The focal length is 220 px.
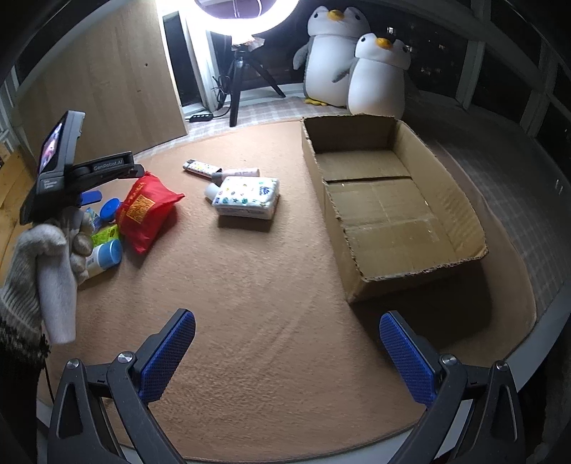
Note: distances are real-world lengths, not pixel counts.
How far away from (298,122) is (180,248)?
33.3 cm

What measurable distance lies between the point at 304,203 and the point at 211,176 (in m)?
0.154

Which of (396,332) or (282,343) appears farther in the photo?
(282,343)

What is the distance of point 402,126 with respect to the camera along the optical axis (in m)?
0.281

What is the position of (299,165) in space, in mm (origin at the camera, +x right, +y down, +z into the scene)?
(20, -126, 323)

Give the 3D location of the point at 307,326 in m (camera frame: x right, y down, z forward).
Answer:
(0.020, 0.076, 0.203)

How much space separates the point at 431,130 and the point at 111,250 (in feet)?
2.230

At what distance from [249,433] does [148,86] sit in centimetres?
61.1

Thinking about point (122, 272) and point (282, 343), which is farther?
point (122, 272)

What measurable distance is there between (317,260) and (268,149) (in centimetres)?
22.4

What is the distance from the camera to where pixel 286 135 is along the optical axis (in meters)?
0.373

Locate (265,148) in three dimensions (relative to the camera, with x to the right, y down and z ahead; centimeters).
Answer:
(-3.7, -17.3, 35.5)

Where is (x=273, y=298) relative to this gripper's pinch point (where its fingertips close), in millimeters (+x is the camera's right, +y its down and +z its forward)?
(-15, 15, 91)

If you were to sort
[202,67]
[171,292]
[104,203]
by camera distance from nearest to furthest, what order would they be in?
1. [171,292]
2. [104,203]
3. [202,67]

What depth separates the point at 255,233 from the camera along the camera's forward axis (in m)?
0.263

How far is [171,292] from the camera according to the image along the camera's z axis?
0.230m

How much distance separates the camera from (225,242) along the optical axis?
0.260m

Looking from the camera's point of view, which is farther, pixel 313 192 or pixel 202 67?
pixel 202 67

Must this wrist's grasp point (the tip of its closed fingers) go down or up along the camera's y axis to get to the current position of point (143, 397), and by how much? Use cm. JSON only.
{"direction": "down", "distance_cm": 1.6}

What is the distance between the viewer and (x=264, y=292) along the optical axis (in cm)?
22.4

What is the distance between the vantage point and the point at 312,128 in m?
0.297

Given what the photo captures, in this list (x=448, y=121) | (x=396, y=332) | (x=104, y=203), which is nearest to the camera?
(x=396, y=332)

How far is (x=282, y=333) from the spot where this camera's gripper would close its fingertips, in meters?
0.085

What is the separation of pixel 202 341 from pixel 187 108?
595 mm

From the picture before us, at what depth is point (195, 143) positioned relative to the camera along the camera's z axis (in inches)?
15.53

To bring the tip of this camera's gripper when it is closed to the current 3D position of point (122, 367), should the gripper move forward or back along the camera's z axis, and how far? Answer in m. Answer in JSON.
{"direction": "back", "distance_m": 0.074}

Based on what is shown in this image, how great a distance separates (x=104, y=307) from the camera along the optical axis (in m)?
0.221
